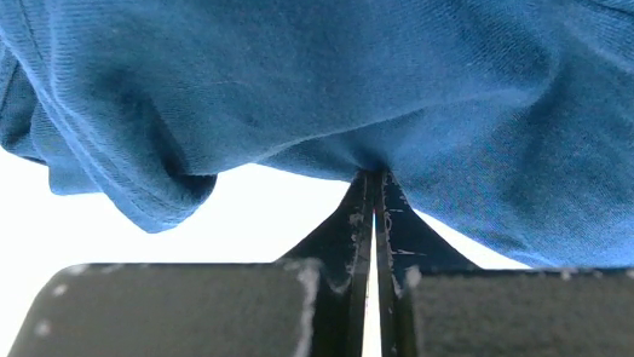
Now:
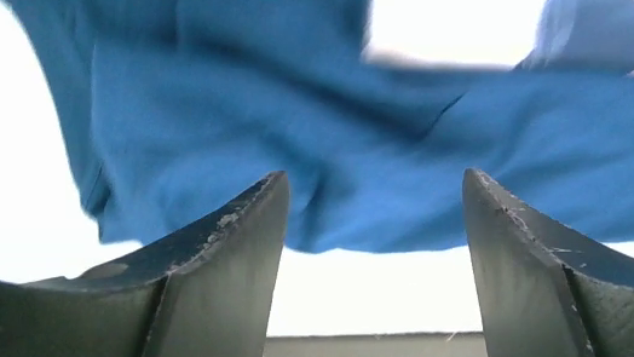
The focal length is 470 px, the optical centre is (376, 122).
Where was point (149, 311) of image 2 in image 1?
on the gripper
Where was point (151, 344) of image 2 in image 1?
on the gripper
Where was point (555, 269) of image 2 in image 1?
on the gripper
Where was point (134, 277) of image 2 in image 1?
on the gripper
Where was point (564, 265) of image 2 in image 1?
on the gripper
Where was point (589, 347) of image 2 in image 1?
on the gripper
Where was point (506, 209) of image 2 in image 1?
on the gripper
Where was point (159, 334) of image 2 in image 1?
on the gripper
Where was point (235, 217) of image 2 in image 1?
on the gripper
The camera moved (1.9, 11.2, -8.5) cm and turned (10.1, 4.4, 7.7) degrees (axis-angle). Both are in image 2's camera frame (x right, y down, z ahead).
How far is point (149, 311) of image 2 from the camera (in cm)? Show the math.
Match in image 1: it moves with the camera, so can't triangulate
Estimated depth ≈ 6.1 cm
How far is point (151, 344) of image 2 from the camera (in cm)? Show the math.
Match in image 1: it moves with the camera, so can't triangulate
Estimated depth ≈ 6.2 cm
